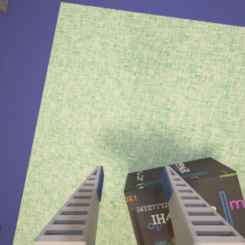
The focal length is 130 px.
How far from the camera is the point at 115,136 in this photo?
21.8 centimetres

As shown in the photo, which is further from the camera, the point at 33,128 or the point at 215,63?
the point at 33,128

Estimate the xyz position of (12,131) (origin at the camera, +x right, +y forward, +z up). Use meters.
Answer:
(-0.942, 1.106, -0.081)

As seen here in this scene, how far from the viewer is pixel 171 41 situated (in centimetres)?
20.1

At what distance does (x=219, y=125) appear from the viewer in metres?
0.195

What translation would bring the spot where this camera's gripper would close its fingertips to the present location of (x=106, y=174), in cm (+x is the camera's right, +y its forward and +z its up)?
(-3.8, 8.9, -4.0)

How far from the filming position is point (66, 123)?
23.0cm

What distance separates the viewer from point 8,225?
1.144 meters

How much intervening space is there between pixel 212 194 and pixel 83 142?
0.195m

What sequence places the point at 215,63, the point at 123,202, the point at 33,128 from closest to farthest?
the point at 215,63, the point at 123,202, the point at 33,128

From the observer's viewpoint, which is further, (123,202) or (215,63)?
(123,202)

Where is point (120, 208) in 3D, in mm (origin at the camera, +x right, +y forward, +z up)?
(-3, 221, -148)

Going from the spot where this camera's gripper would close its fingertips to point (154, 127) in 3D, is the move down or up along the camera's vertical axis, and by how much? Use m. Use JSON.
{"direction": "up", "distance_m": 0.042}

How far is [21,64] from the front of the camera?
3.523 ft

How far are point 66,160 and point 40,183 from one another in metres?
0.070

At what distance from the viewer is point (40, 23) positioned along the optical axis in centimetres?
103.8

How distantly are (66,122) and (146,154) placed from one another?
0.150 m

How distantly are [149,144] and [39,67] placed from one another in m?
1.210

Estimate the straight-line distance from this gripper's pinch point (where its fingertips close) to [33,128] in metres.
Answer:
1.210

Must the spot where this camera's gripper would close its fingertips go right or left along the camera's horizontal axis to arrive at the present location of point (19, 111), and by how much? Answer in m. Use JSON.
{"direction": "left", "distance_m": 0.880}

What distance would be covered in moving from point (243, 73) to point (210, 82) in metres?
0.045

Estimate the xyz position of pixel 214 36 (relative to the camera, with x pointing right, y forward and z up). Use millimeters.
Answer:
(137, 192, 129)

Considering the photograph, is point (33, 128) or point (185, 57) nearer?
point (185, 57)

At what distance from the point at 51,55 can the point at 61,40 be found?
0.105 feet

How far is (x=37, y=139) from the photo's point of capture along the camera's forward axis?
23.9cm

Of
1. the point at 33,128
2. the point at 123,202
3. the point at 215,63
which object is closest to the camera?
the point at 215,63

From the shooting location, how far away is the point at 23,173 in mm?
1106
